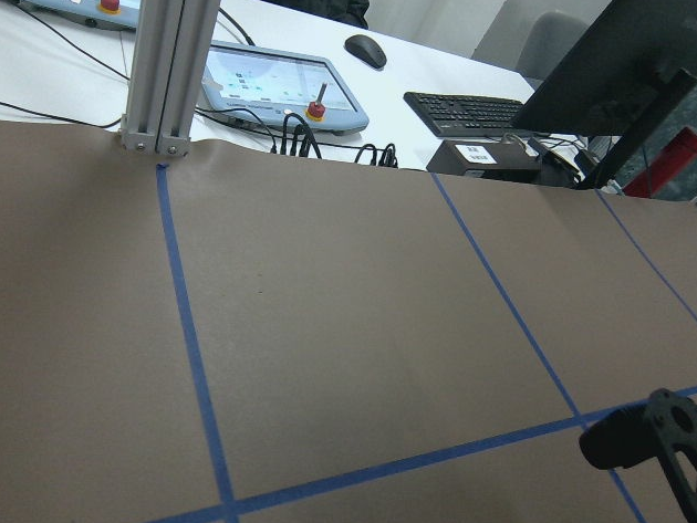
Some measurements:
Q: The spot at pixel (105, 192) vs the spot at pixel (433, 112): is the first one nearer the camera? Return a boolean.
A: true
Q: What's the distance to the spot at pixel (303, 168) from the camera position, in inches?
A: 25.6
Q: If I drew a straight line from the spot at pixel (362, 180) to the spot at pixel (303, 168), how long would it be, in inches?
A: 3.3
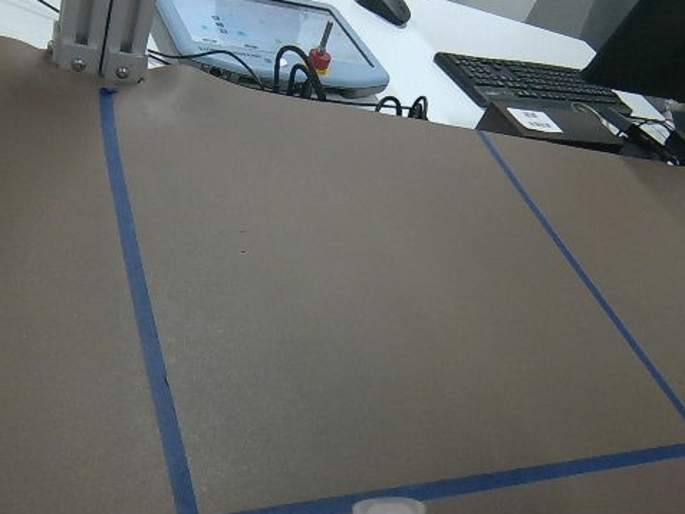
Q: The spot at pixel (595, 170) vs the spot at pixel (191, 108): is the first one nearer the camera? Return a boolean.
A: false
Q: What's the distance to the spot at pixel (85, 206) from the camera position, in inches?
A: 16.7
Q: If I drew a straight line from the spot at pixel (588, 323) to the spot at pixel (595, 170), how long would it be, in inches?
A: 11.9
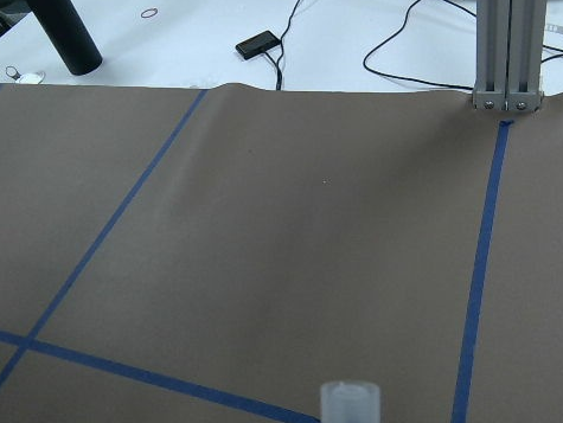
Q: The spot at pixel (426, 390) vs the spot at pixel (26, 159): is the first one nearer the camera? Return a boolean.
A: true
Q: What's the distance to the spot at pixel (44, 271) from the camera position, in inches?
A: 23.7
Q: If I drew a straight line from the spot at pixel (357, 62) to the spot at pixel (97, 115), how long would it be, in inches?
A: 16.6
